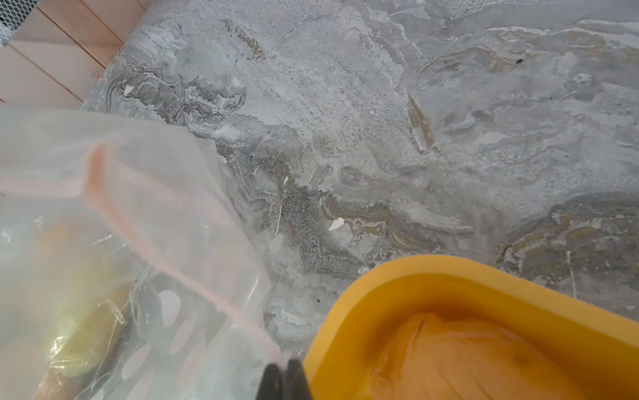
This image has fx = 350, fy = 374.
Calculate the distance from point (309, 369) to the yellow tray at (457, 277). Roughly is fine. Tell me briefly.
About 7 centimetres, straight-line.
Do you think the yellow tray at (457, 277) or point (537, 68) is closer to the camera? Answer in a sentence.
Pretty sure it's the yellow tray at (457, 277).
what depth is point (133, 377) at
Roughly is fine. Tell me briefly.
Approximately 28 centimetres.
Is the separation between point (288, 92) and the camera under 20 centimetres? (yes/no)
No.
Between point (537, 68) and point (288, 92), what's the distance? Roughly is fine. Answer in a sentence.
It comes to 20 centimetres.
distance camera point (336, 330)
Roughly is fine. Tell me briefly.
Approximately 16 centimetres.
